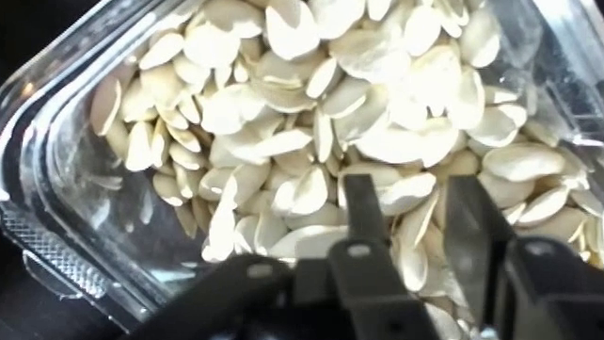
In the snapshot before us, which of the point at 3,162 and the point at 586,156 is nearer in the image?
the point at 3,162

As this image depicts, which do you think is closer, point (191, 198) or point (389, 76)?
point (389, 76)

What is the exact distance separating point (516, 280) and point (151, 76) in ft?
0.36

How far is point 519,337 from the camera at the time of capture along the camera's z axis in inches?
4.97

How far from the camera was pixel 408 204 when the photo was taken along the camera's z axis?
0.20m

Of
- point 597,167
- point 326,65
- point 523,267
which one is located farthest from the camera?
point 597,167

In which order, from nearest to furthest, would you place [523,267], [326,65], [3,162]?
[523,267], [3,162], [326,65]

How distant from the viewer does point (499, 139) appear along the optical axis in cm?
20.1

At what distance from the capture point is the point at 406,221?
207 mm

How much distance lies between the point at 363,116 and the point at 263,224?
6.2cm

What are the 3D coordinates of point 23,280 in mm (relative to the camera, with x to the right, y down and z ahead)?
(-100, 39, 248)

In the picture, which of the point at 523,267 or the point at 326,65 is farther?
the point at 326,65

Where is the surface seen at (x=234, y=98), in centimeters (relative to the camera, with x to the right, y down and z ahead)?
(-1.9, -2.0, 18.8)

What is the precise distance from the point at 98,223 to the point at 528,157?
0.405 ft

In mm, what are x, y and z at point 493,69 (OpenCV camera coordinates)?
(53, -28, 192)

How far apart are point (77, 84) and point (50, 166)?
0.03 m

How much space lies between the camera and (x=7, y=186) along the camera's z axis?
0.512ft

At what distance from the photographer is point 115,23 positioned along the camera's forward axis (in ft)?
0.47

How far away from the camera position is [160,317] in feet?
0.38

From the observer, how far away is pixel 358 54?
0.593 feet

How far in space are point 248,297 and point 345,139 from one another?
0.09m

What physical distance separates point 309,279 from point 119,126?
0.09 m

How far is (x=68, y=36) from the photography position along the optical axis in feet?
0.49
